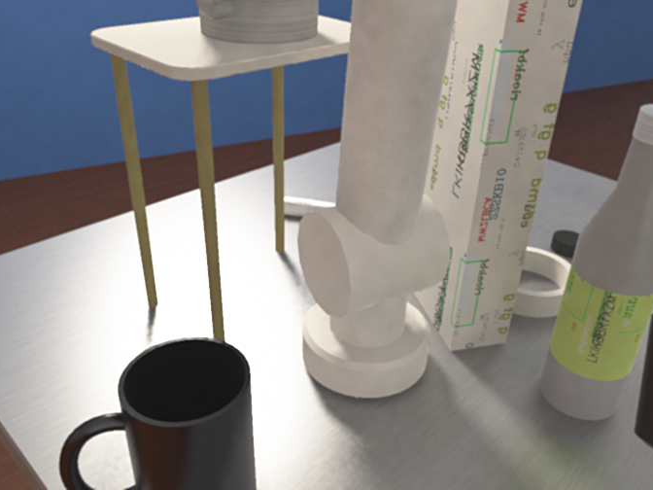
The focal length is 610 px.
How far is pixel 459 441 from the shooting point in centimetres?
44.0

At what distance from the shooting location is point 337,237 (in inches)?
16.31

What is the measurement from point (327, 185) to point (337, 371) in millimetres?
388

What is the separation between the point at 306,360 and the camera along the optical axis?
49.3 cm

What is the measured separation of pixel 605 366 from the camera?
43.3 cm

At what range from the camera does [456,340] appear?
0.521 meters

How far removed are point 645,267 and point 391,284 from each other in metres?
0.166

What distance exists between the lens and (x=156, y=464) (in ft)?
1.068

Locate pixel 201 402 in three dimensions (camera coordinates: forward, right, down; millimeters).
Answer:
(395, -80, 101)

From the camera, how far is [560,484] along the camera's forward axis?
16.14 inches

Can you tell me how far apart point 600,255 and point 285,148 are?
2.502 metres

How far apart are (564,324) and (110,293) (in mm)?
406

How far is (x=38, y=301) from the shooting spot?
0.573 metres

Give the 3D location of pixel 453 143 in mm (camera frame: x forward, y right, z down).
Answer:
(480, 100, -80)

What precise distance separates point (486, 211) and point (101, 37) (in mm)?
304

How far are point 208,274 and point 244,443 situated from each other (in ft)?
0.488

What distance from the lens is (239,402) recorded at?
326mm

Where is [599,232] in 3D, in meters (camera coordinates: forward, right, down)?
(0.404, 0.181, -0.008)
